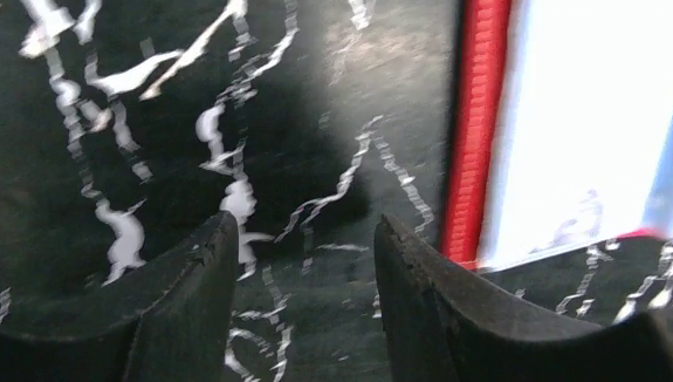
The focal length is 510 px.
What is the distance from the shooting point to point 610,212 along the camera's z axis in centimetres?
17.2

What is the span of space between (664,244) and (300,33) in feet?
0.546

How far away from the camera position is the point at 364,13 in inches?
5.02

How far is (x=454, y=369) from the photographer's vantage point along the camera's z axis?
0.073 meters

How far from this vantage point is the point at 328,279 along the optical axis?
0.558 feet

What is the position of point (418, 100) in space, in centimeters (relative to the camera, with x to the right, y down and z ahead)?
(2.3, -2.6, 14.4)

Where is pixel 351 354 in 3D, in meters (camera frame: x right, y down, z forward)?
(0.005, 0.060, 0.191)

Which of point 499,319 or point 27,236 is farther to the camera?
point 27,236

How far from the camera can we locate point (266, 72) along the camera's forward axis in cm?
12.9

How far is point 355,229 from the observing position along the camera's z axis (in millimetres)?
162

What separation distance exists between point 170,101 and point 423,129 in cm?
7.2

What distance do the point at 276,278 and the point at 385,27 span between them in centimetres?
8.5

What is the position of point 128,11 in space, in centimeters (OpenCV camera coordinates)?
(-4.9, -4.2, 11.4)

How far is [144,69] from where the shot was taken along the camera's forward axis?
121 millimetres

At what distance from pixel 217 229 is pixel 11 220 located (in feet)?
0.189

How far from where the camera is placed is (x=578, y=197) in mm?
162

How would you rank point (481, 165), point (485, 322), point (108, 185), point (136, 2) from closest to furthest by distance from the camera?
point (485, 322), point (136, 2), point (108, 185), point (481, 165)

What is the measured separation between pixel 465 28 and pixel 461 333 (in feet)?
0.308

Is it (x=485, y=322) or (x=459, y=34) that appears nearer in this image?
(x=485, y=322)

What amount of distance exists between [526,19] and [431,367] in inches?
3.57

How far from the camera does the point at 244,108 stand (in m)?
0.133

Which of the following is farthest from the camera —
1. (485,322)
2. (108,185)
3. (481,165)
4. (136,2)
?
(481,165)

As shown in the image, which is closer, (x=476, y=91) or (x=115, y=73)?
(x=115, y=73)
